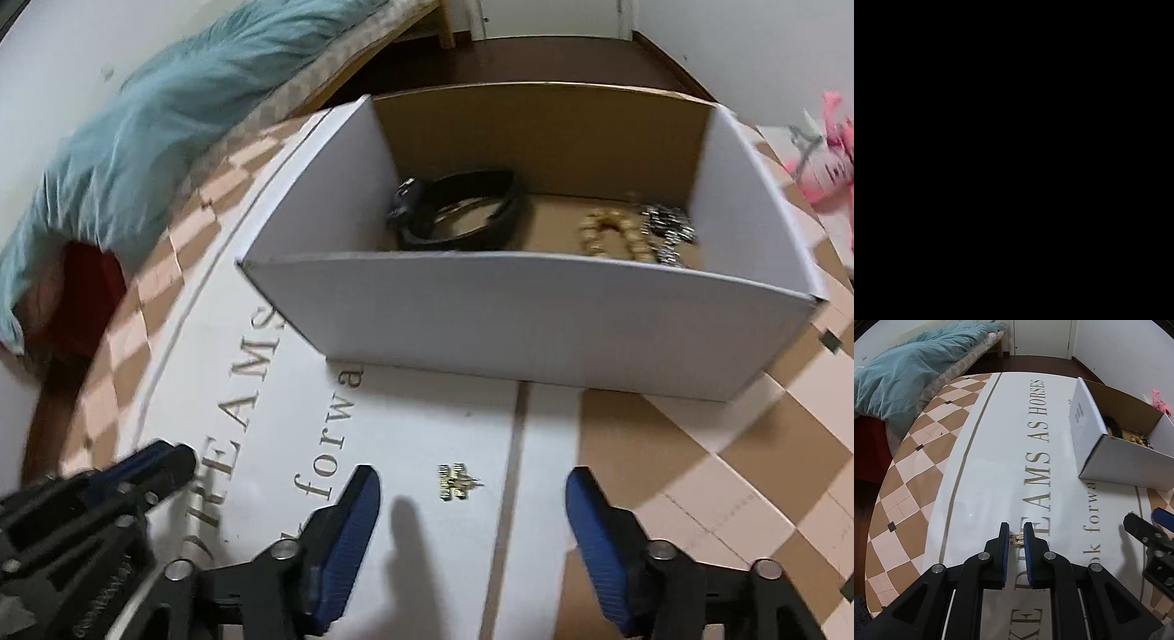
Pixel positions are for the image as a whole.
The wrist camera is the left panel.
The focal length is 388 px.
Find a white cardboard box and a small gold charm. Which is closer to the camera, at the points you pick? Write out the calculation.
White cardboard box: pixel (538, 326), depth ≈ 11.3 cm
Small gold charm: pixel (456, 483), depth ≈ 13.7 cm
Comparison: 11.3 < 13.7
Closer: white cardboard box
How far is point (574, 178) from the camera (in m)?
0.182
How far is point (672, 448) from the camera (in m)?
0.129
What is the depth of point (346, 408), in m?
0.158
